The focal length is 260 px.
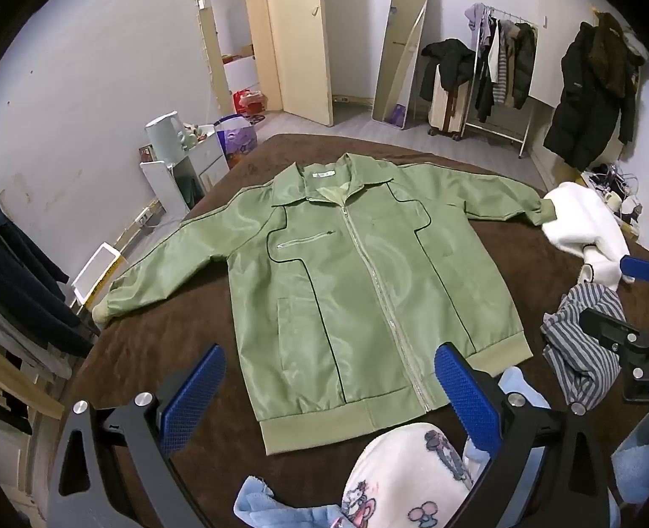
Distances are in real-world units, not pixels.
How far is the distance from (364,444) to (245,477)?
18.4cm

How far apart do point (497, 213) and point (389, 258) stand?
0.35m

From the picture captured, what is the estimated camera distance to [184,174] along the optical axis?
120.0 cm

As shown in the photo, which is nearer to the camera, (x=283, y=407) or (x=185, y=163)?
(x=283, y=407)

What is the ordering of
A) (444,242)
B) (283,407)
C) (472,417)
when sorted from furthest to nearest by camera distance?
(444,242), (283,407), (472,417)

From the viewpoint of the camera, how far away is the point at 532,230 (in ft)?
1.77

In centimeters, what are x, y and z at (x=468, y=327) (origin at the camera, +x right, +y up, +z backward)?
(25.4, -11.0, -40.3)

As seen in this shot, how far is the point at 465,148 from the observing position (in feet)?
5.47

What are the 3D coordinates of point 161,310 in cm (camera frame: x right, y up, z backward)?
(-33.5, -9.2, -45.8)

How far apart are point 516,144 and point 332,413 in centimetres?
254.0

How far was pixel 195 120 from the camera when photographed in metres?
1.38

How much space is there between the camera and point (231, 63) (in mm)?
2810

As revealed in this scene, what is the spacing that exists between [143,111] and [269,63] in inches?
58.20

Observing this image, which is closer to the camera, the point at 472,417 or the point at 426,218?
the point at 472,417

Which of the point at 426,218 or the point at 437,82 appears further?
the point at 437,82

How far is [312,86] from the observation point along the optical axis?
1.78 m

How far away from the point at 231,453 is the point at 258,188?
0.59m

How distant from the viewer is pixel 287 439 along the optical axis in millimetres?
311

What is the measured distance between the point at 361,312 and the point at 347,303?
30mm

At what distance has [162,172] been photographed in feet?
3.58

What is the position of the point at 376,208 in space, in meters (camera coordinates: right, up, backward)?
(0.121, 0.129, -0.596)

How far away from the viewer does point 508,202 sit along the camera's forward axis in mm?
564

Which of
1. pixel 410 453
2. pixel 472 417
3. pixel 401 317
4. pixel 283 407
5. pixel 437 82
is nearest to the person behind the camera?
pixel 472 417
